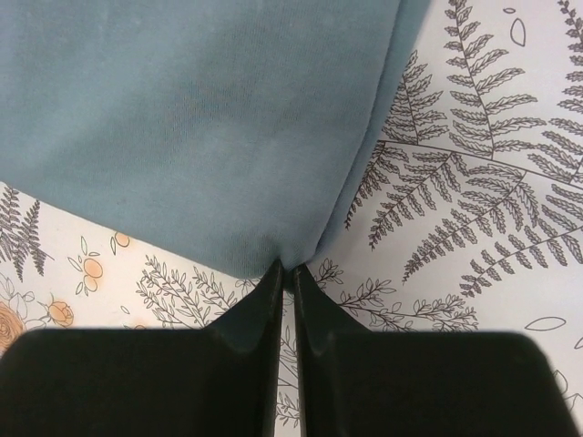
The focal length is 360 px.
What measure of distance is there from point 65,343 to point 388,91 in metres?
0.120

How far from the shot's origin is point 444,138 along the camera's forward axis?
12.3cm

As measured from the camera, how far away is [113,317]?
195mm

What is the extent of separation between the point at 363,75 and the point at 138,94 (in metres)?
0.088

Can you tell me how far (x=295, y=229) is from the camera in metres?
0.141

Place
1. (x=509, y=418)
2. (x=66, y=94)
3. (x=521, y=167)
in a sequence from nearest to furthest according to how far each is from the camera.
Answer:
(x=509, y=418) < (x=521, y=167) < (x=66, y=94)

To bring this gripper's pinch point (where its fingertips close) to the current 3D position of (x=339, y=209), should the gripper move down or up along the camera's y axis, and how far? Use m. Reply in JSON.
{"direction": "up", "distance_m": 0.024}

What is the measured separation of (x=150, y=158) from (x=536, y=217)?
0.149 meters

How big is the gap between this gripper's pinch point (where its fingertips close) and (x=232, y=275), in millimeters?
28

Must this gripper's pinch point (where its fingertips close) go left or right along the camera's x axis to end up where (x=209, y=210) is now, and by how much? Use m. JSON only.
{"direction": "left", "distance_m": 0.033}

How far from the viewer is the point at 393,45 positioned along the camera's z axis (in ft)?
0.386

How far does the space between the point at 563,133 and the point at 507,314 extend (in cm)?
6.5

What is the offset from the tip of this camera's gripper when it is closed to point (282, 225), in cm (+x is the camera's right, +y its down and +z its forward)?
(-0.2, -1.8, -0.7)

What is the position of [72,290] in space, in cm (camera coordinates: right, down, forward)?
(-12.4, 3.9, 20.0)

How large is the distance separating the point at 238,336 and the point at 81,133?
0.129m

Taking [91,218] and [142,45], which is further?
[91,218]

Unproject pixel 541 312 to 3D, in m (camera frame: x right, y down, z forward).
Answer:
(0.089, 0.032, 0.126)

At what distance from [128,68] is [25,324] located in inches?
7.09

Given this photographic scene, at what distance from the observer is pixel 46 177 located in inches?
6.58

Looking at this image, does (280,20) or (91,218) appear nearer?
(280,20)

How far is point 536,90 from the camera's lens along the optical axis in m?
0.112

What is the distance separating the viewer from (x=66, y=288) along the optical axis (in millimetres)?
201

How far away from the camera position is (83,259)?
0.629 ft

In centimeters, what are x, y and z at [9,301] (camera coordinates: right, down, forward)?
(-17.6, 5.0, 22.1)

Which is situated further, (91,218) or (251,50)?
(91,218)

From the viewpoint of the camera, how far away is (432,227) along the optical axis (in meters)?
0.132

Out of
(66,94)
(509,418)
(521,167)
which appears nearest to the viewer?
(509,418)
